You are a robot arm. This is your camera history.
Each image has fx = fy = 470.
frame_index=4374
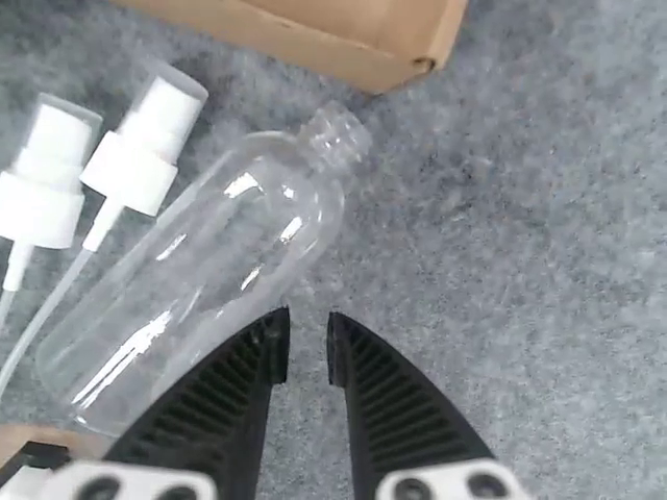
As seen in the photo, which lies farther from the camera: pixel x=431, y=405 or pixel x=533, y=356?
pixel x=533, y=356
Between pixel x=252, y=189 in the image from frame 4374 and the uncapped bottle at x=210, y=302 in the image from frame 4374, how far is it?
43 millimeters
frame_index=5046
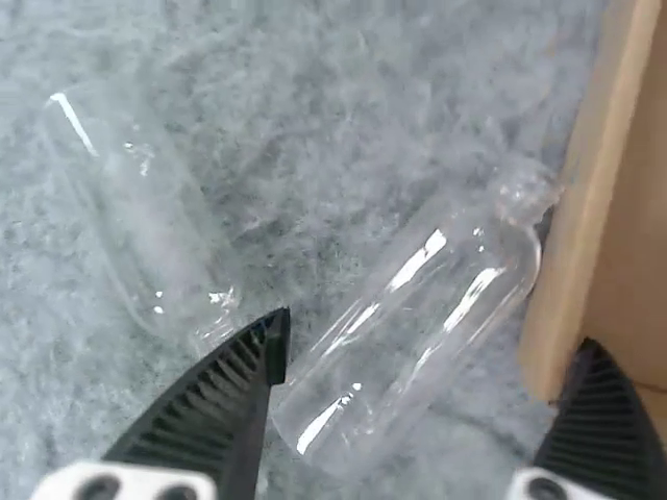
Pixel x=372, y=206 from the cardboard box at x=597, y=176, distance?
79 millimeters
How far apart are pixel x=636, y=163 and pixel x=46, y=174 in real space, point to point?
244 millimeters
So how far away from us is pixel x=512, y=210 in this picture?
160 millimeters
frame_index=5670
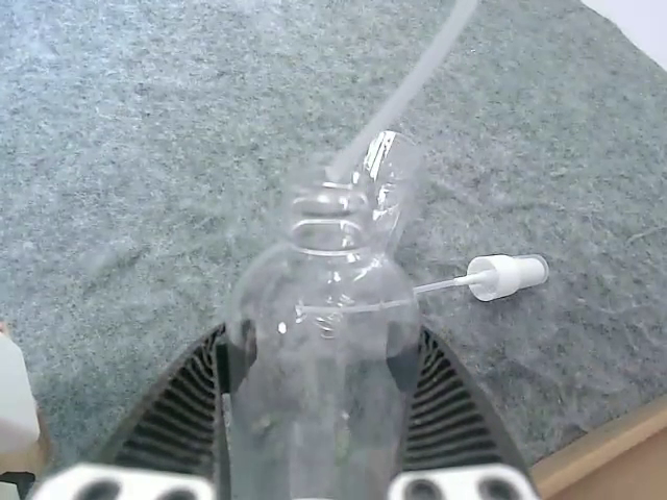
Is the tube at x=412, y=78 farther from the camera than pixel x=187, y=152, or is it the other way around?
the tube at x=412, y=78
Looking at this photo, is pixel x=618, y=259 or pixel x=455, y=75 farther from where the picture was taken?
pixel x=455, y=75
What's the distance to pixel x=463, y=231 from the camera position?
288 millimeters
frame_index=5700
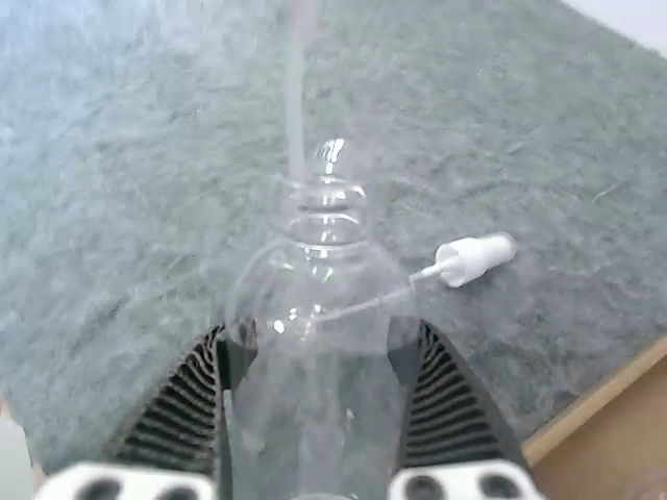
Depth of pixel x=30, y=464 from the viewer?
202 millimeters
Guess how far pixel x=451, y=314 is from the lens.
262 millimeters
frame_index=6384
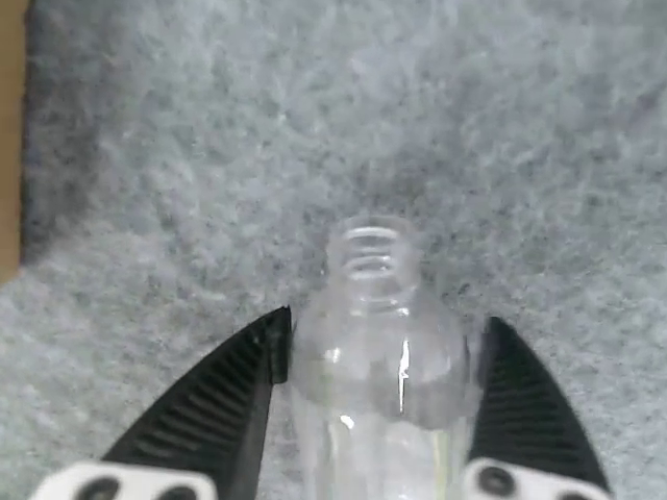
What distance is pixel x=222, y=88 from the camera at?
112 millimeters
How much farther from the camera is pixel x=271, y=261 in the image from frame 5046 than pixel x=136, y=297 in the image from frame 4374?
24 millimeters
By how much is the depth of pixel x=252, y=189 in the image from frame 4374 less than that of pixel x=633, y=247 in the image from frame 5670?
149 millimeters
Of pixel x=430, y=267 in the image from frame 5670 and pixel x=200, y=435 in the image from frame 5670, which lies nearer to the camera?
pixel x=200, y=435 in the image from frame 5670
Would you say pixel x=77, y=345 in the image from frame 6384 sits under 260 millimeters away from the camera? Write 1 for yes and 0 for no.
1
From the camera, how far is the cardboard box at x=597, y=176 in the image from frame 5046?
119 millimeters
